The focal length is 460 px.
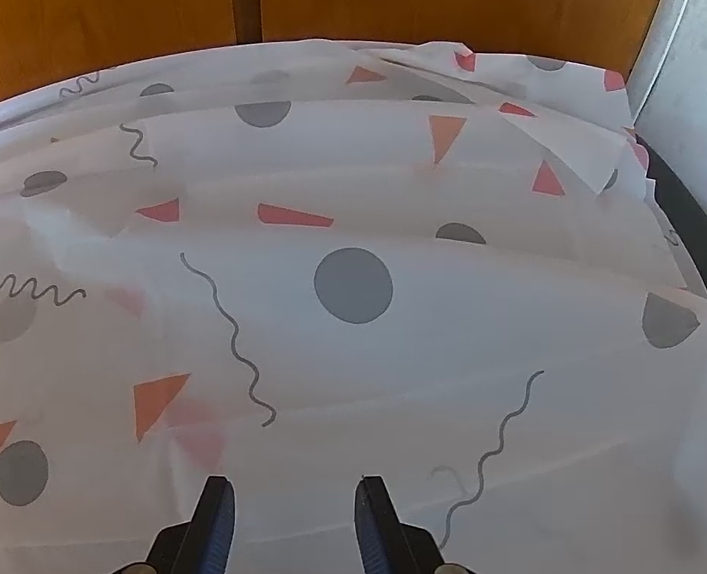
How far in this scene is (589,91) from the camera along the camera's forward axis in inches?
10.37

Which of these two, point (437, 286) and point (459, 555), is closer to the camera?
point (459, 555)

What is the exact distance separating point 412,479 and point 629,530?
0.11 m

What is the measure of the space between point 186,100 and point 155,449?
0.771 feet

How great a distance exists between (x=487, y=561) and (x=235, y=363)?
0.13m

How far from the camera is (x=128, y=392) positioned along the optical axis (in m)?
0.17

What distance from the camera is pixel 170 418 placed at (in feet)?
0.53

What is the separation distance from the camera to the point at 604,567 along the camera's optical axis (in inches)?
5.52

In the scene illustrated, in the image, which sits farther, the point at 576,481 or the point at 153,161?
the point at 153,161

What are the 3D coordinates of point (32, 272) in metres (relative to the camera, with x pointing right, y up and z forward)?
(-0.170, 0.015, 0.200)

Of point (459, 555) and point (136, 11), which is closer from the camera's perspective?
point (459, 555)

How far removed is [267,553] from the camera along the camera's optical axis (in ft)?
0.45

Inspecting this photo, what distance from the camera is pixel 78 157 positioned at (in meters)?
0.22

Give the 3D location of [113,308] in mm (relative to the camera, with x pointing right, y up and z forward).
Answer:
(-112, -7, 192)

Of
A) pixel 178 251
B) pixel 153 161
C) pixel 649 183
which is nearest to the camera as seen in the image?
pixel 178 251

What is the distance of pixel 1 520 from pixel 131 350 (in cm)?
9.7

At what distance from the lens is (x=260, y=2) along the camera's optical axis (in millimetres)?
288

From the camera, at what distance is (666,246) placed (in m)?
0.27

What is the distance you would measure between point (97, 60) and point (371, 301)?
29.3 cm

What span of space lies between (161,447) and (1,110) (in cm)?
31.1

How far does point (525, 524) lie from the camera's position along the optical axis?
149 millimetres

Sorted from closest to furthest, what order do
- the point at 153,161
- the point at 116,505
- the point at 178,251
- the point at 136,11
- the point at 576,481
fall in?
the point at 116,505 < the point at 576,481 < the point at 178,251 < the point at 153,161 < the point at 136,11

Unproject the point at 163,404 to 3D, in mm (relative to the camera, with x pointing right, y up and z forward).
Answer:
(-76, -46, 166)
